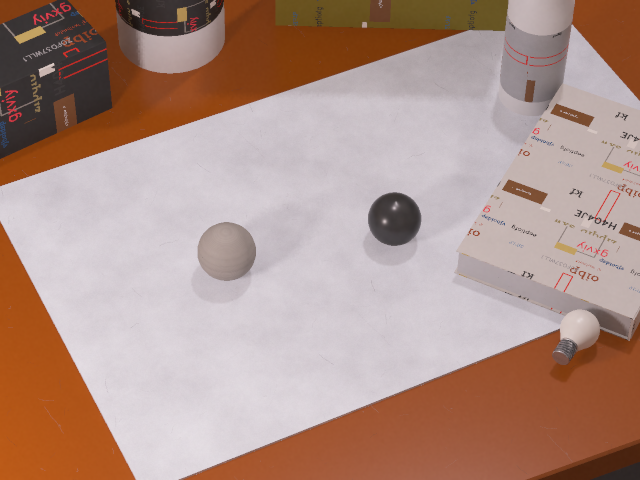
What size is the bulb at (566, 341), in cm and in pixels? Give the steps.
Real size ~ 4.2 cm
Edge pixels: (552, 356), (593, 315)
Apparent size = sqrt((593 - 552)**2 + (356 - 315)**2) = 58 px
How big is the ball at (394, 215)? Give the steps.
Real size ~ 3.9 cm
Edge pixels: (394, 192), (394, 245)
Apparent size = 245 - 192 = 53 px
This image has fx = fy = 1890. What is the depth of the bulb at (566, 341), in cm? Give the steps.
Depth = focal length * real size / apparent size = 1890 * 4.2 / 58 = 136.9 cm
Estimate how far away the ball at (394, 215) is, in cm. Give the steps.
Depth = focal length * real size / apparent size = 1890 * 3.9 / 53 = 139.1 cm
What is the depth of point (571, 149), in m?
1.442
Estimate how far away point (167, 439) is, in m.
1.284
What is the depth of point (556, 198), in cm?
140.7
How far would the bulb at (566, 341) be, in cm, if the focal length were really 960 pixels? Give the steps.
Depth = focal length * real size / apparent size = 960 * 4.2 / 58 = 69.5 cm
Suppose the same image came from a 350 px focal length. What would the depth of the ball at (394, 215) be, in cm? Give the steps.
Depth = focal length * real size / apparent size = 350 * 3.9 / 53 = 25.8 cm
